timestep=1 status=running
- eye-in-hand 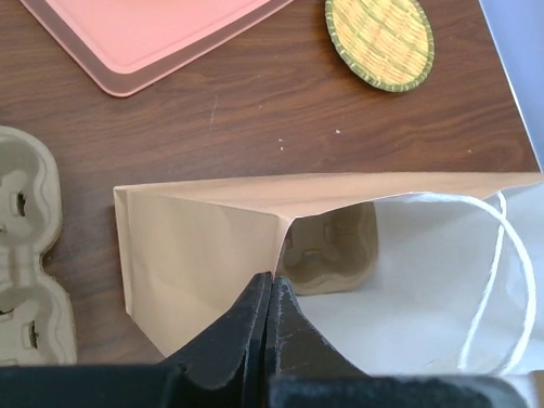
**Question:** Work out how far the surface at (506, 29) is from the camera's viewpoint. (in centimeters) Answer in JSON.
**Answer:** {"estimate_cm": 74}

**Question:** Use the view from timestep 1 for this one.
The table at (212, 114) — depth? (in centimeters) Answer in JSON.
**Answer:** {"estimate_cm": 47}

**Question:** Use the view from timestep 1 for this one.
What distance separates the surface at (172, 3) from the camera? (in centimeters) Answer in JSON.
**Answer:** {"estimate_cm": 46}

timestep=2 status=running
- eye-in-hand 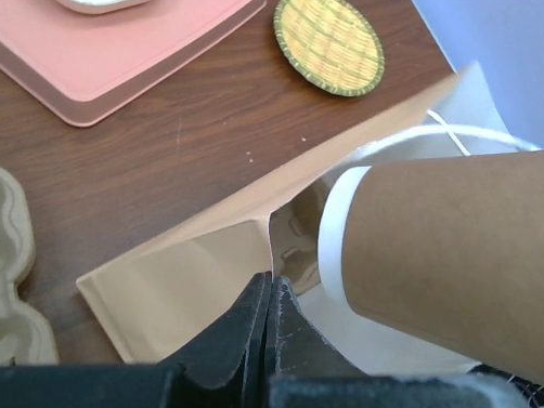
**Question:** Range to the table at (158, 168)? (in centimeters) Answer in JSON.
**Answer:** {"estimate_cm": 45}

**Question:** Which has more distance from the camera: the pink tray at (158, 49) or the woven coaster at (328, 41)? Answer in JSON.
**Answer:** {"estimate": "woven coaster"}

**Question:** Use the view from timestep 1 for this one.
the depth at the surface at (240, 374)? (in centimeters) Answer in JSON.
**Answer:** {"estimate_cm": 7}

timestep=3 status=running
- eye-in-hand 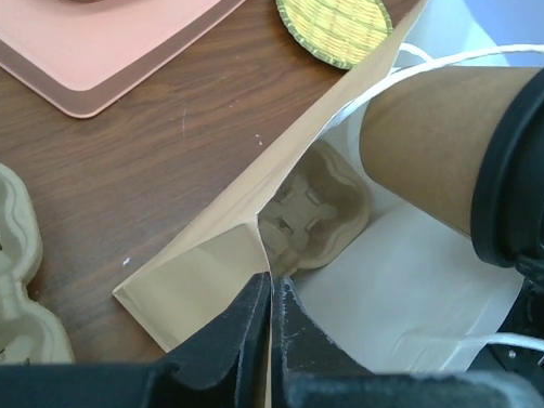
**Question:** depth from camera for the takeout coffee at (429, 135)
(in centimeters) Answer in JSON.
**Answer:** {"estimate_cm": 17}

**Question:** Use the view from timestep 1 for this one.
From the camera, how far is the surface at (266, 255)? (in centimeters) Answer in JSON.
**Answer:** {"estimate_cm": 15}

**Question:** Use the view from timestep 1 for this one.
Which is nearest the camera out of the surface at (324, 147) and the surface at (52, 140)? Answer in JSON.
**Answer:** {"estimate": "surface at (52, 140)"}

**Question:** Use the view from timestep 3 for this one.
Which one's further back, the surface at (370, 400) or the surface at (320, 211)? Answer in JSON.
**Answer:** {"estimate": "surface at (320, 211)"}

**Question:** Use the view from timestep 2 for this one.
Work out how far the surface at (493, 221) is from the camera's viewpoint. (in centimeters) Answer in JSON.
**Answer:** {"estimate_cm": 12}

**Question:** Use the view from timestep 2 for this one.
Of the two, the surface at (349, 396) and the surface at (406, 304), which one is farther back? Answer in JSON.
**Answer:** {"estimate": "surface at (406, 304)"}

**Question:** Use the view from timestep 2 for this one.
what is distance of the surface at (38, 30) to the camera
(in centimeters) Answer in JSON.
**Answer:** {"estimate_cm": 44}

